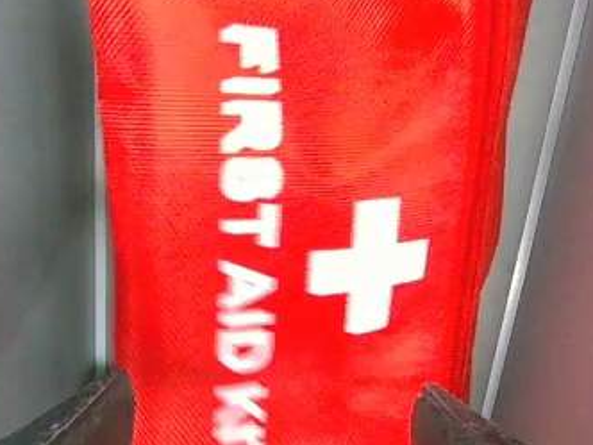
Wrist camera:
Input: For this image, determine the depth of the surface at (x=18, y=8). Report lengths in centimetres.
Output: Around 16.3 cm.
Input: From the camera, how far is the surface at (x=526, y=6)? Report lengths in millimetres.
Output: Around 202 mm.
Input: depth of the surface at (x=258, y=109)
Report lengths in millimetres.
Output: Around 164 mm.
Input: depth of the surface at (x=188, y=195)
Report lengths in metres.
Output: Around 0.164 m.
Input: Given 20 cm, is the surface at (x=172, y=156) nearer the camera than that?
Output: Yes.
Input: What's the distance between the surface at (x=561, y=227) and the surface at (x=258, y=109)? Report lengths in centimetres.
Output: Around 9.8 cm.
